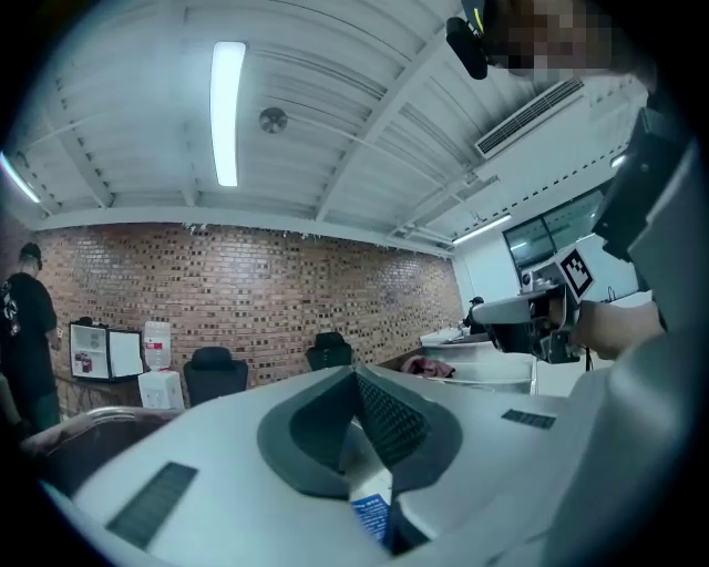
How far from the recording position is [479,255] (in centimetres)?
471.6

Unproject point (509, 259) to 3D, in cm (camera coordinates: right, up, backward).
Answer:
(454.8, 60.2, -401.9)

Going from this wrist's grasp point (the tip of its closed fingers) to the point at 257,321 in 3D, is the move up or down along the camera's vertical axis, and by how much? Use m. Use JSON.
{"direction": "down", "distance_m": 0.550}

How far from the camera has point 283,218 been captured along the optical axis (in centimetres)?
281.9

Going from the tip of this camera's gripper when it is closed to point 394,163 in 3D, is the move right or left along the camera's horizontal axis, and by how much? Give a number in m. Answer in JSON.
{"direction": "right", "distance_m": 0.606}

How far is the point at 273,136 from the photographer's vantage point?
1684 mm

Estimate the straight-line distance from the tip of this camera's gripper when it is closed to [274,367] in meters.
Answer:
2.59

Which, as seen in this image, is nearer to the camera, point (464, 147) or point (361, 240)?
point (464, 147)

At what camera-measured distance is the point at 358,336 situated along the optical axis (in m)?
2.93

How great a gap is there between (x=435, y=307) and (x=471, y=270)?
2.01m

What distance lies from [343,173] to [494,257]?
4991 millimetres

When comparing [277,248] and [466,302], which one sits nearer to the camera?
[277,248]

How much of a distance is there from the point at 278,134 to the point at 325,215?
166.3cm

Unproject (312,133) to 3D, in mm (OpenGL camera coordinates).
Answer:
(-583, 1939, -1773)

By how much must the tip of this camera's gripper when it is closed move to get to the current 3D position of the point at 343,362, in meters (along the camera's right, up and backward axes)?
(-0.198, -1.156, -2.186)

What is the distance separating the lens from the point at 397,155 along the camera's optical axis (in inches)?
87.12

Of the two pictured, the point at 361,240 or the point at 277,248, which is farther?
the point at 361,240

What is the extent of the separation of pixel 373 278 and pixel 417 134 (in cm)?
264.1

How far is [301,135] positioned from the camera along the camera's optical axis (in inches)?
69.63

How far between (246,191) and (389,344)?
12.889ft

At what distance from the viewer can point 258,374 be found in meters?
1.96

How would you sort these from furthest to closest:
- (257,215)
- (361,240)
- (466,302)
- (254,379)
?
(466,302)
(361,240)
(257,215)
(254,379)

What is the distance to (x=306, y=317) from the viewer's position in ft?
8.36

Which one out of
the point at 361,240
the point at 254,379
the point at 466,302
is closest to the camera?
the point at 254,379

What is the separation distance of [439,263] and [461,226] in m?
1.31

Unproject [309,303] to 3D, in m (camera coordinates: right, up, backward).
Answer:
(-0.765, -0.392, -2.641)

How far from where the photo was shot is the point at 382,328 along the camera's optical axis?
3.26 metres
